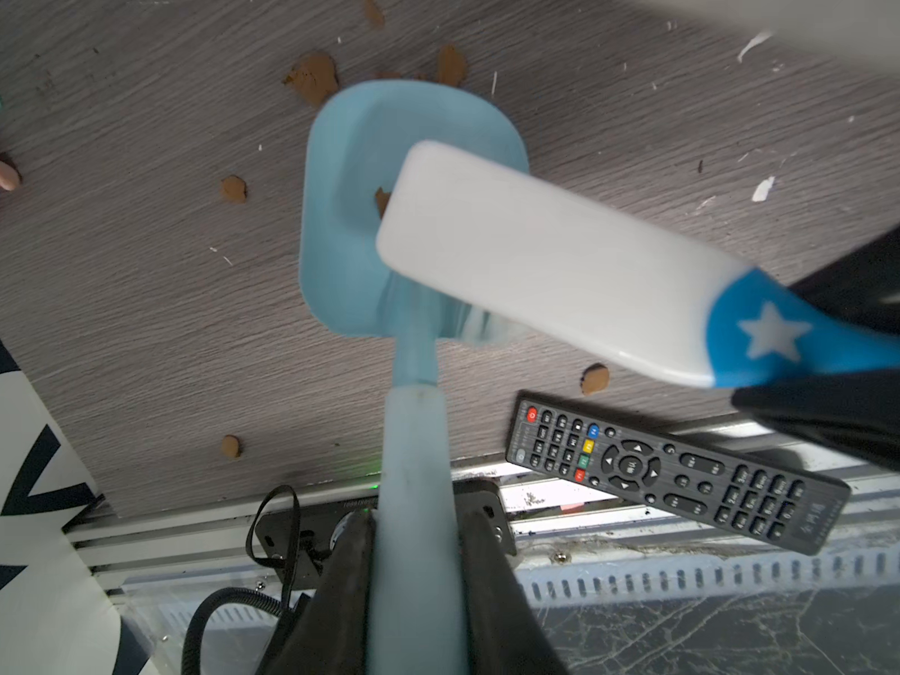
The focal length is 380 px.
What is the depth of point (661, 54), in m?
0.170
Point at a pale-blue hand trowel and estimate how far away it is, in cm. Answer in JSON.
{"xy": [409, 568], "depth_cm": 8.0}
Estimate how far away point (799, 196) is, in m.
0.179
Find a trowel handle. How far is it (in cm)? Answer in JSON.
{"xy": [417, 640], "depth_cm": 7.0}
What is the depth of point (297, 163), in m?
0.210
